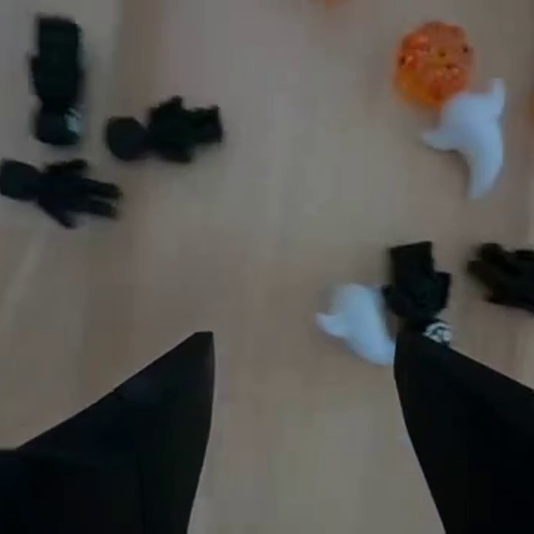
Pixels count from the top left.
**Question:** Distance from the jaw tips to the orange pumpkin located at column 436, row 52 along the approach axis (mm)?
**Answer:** Around 66 millimeters.

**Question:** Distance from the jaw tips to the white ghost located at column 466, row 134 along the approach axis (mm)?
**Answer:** Around 57 millimeters.

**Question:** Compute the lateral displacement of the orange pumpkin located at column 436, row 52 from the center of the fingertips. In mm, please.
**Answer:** Right by 45 millimeters.

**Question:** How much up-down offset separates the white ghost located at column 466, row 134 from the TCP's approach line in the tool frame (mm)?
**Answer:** Up by 43 millimeters.

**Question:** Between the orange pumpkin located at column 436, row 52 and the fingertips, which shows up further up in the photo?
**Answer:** The orange pumpkin located at column 436, row 52.

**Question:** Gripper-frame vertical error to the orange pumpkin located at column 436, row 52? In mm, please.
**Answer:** Up by 66 millimeters.

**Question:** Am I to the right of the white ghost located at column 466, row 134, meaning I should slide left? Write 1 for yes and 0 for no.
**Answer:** 0

